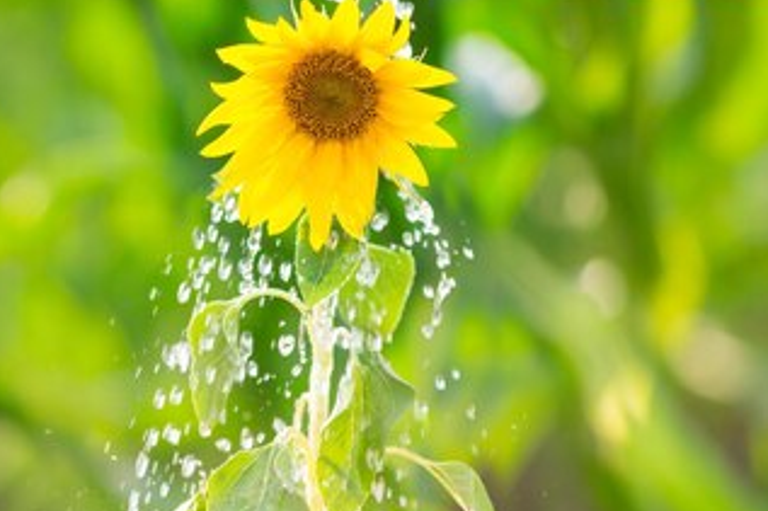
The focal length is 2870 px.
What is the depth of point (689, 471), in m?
1.927
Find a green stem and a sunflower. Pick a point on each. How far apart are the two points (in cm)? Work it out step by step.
Green stem: pixel (318, 398), depth ≈ 145.0 cm
Sunflower: pixel (323, 117), depth ≈ 139.3 cm
Offset across the image ≈ 13.9 cm
Depth offset = 145.0 - 139.3 = 5.7 cm
Straight-line distance = √(offset across the image² + depth offset²) = √(13.9² + 5.7²) = 15.0 cm
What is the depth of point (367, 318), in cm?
146.4
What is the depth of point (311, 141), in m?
1.399
